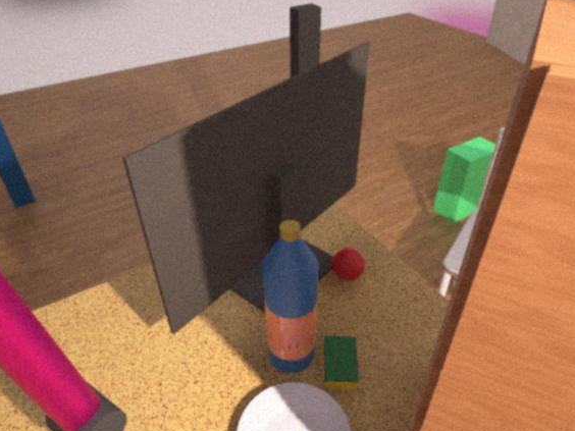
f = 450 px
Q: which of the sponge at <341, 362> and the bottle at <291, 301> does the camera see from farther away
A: the sponge
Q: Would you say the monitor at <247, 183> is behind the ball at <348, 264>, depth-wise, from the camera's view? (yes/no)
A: no
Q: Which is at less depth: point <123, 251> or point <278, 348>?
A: point <278, 348>
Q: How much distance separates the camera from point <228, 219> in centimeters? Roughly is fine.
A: 78 cm
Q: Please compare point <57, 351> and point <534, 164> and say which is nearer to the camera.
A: point <534, 164>
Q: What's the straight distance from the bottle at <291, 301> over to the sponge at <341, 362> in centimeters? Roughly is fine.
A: 19 cm
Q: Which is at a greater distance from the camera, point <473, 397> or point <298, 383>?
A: point <298, 383>
